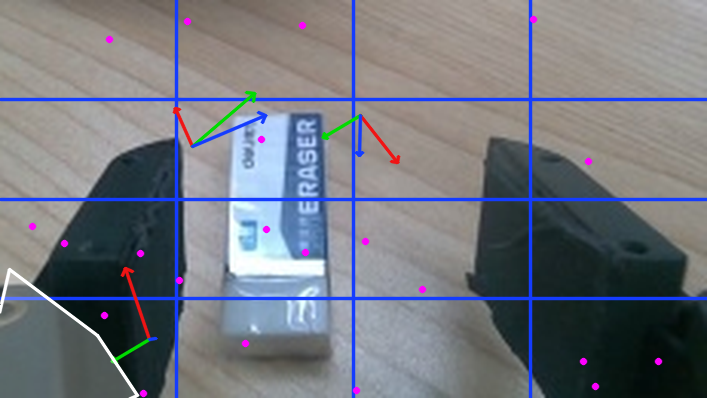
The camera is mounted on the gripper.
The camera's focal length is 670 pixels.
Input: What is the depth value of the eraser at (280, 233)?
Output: ~11.3 centimetres
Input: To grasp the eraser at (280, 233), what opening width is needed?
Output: ~1.7 centimetres
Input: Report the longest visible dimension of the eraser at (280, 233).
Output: ~4.3 centimetres
